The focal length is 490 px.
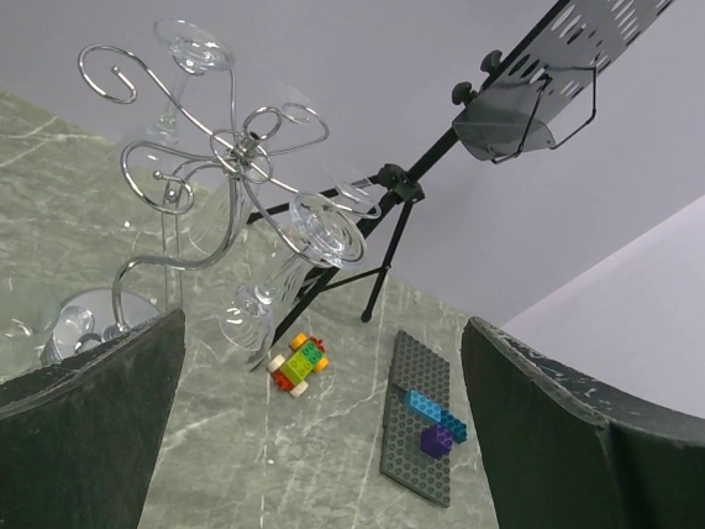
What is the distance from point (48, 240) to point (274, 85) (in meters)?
0.382

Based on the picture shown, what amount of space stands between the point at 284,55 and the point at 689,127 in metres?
0.692

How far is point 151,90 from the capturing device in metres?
0.717

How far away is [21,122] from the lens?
0.670 metres

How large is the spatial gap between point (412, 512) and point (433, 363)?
0.931ft

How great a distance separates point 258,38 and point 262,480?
0.590 meters

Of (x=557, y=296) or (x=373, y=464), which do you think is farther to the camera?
(x=557, y=296)

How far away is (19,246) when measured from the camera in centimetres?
56.0

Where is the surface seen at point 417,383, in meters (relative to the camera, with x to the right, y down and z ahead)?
(0.115, 0.210, 0.853)

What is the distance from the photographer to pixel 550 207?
94.2cm

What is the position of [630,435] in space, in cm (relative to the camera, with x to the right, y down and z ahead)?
(3.6, 2.2, 6.3)

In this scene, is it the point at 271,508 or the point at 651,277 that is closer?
the point at 271,508

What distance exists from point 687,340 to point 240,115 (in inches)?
33.87

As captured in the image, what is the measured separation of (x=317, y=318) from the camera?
81.6cm

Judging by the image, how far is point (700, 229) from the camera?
0.915 metres

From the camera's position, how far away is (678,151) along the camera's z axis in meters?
0.864

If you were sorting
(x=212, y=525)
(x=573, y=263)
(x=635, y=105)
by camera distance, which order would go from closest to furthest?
(x=212, y=525)
(x=635, y=105)
(x=573, y=263)

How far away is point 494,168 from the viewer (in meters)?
0.869

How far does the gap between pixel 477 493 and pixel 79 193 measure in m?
0.775

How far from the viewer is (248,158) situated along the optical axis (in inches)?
15.12

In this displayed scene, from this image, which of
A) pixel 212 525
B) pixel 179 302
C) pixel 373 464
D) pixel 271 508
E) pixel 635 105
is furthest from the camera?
pixel 635 105

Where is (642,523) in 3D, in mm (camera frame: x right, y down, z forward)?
(38, 33, 63)

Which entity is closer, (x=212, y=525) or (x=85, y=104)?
(x=212, y=525)
